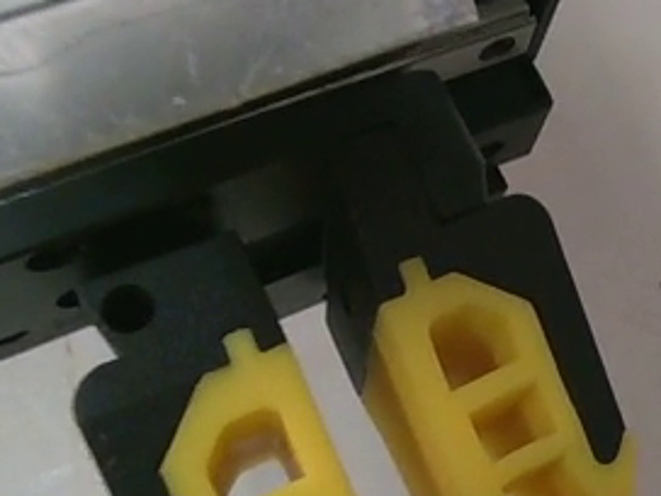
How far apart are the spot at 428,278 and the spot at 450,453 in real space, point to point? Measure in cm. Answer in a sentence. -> The Euclidean distance from the spot at 428,278 to the spot at 450,453 measures 2.2 cm.
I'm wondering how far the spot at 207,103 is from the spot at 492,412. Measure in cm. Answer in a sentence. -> As the crow flies, the spot at 492,412 to the spot at 207,103 is 7.1 cm.
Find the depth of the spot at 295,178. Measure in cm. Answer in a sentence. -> The range from the camera to the spot at 295,178 is 12.8 cm.
